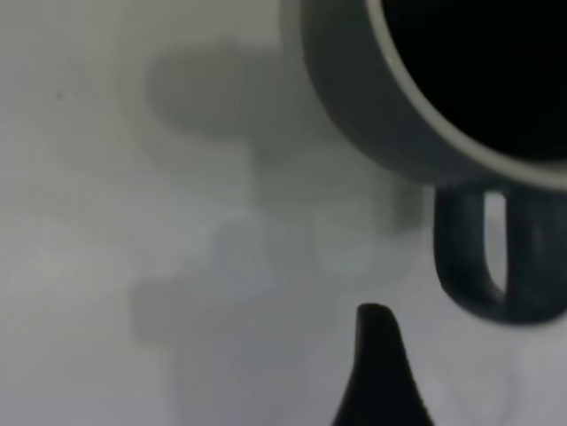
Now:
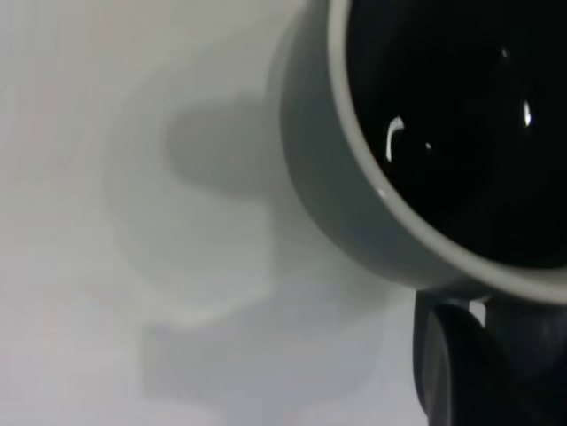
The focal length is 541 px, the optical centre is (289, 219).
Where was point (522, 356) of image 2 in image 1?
on the gripper
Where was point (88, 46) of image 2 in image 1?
out of view
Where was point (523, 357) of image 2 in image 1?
on the gripper
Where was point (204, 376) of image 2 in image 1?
[351, 215]
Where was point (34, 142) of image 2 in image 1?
out of view
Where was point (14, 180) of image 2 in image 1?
out of view
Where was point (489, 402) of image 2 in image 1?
on the gripper
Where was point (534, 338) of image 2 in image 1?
on the gripper
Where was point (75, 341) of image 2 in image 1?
[233, 165]
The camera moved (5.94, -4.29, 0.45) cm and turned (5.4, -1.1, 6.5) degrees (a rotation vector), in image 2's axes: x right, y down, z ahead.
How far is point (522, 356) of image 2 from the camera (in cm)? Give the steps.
Match in image 1: it moves with the camera, so can't triangulate
Depth ≈ 11.0 cm
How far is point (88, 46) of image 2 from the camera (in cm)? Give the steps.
Match in image 1: out of view, so can't triangulate
Depth ≈ 19.0 cm
